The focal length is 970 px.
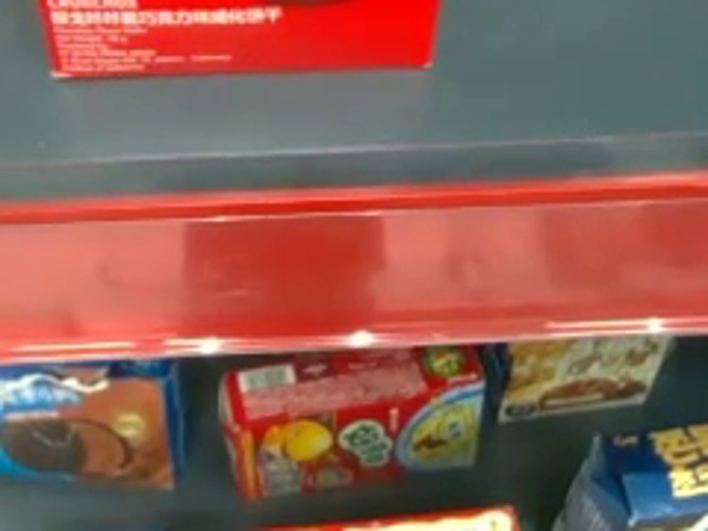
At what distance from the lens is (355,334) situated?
240 millimetres

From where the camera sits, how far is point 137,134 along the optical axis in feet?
0.745

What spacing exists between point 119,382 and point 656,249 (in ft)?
1.200

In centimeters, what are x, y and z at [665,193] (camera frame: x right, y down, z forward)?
(7.2, -1.7, 23.1)

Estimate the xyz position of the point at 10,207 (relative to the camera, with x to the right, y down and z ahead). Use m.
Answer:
(-0.079, -0.013, 0.216)

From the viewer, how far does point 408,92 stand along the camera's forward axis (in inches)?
9.49

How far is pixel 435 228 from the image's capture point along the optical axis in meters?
0.227

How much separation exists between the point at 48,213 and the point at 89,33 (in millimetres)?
47

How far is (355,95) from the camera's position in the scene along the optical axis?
23.9 centimetres

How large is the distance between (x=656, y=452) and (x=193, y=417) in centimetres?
28.2

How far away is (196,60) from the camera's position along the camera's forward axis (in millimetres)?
237

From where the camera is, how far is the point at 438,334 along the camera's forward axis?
24.1cm

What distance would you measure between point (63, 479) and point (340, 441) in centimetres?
17.4

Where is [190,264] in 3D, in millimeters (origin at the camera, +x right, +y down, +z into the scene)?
(-39, 0, 223)

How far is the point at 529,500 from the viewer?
0.588m

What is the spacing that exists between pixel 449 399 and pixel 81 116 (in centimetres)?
36.1

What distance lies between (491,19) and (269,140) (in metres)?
0.074

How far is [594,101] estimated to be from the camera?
242 millimetres
